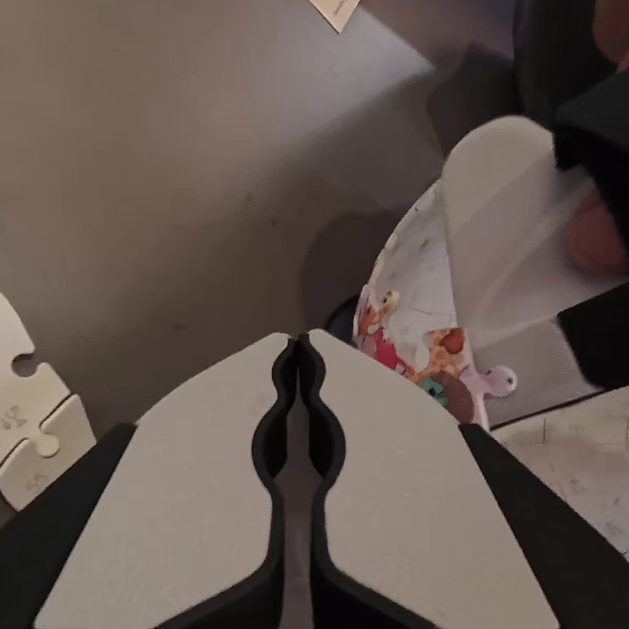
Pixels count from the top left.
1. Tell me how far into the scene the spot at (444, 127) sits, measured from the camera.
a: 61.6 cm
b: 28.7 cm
b
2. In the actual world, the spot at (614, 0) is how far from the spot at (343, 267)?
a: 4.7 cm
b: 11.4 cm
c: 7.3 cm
b
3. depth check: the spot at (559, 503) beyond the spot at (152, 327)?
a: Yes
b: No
b
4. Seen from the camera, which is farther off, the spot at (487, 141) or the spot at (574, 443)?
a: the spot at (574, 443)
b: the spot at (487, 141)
a
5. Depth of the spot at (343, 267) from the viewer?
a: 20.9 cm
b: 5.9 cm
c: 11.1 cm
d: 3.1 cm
a
